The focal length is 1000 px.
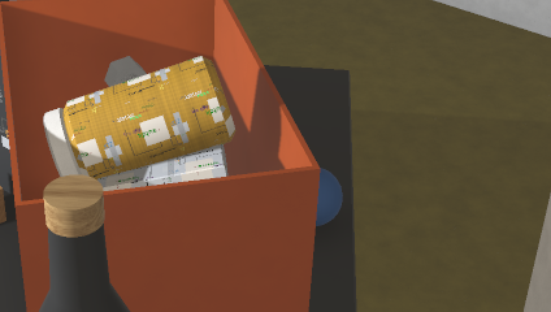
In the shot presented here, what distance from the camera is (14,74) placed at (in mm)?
897

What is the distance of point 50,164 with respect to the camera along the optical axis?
0.96 metres

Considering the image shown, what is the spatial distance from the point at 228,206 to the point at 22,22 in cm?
31.8

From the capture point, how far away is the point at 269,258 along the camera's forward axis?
0.70 meters

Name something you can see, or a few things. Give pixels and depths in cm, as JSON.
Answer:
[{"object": "jar", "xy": [140, 121], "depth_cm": 70.7}]

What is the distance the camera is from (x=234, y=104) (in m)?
0.88

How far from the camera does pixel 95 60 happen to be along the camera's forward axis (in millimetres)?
911

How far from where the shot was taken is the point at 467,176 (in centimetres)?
272.5

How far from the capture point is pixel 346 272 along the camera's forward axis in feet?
3.03

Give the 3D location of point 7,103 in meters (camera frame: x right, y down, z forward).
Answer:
(-0.196, -0.038, 0.720)

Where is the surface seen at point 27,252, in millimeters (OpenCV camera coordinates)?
(-160, 63, 643)

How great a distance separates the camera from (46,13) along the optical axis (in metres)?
0.87
